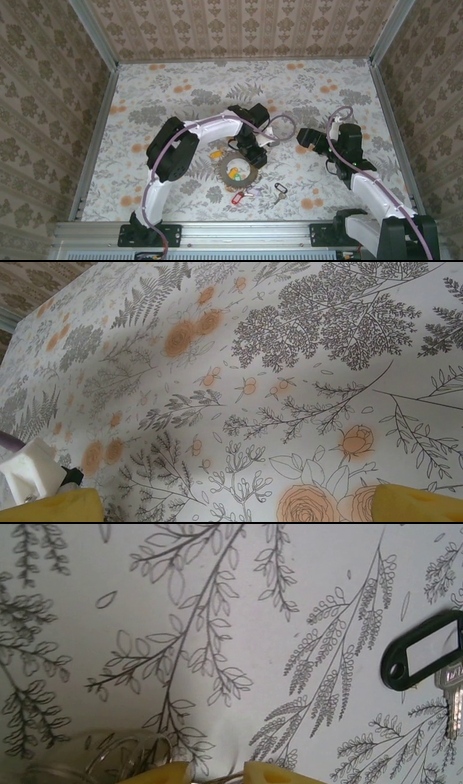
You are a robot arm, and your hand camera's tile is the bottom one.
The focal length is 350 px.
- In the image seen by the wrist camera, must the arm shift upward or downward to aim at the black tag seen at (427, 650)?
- up
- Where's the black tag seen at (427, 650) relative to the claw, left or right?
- right
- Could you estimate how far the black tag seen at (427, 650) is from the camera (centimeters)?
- around 13.9 cm
